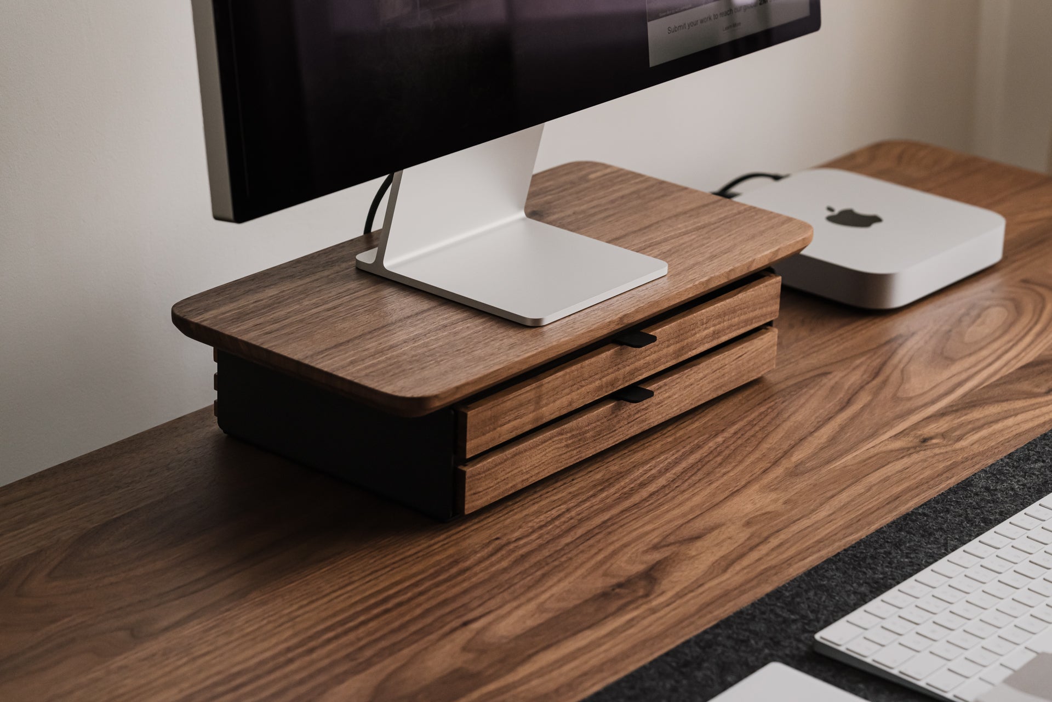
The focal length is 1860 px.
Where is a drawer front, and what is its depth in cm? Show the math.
Pixel: (616, 365)
Edges: (458, 438), (779, 289)
Apparent size = sqrt((779 - 458)^2 + (438 - 289)^2) = 354 px
Real size ≈ 26.7 cm
Distance from the camera = focal length * real size / apparent size = 1860 * 26.7 / 354 = 140.3 cm
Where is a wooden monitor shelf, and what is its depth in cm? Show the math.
Pixel: (488, 368)
Edges: (220, 405), (777, 289)
Apparent size = sqrt((777 - 220)^2 + (405 - 289)^2) = 569 px
Real size ≈ 42.4 cm
Distance from the camera = focal length * real size / apparent size = 1860 * 42.4 / 569 = 138.6 cm
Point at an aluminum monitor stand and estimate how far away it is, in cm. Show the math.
Pixel: (495, 240)
Edges: (387, 204), (661, 276)
Apparent size = sqrt((661 - 387)^2 + (276 - 204)^2) = 283 px
Real size ≈ 21.7 cm
Distance from the camera = focal length * real size / apparent size = 1860 * 21.7 / 283 = 142.6 cm
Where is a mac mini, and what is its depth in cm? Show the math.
Pixel: (879, 238)
Edges: (737, 200), (1000, 255)
Apparent size = sqrt((1000 - 737)^2 + (255 - 200)^2) = 269 px
Real size ≈ 24.9 cm
Distance from the camera = focal length * real size / apparent size = 1860 * 24.9 / 269 = 172.2 cm
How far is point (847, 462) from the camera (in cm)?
142.6
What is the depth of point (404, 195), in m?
1.393
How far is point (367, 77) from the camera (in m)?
1.281
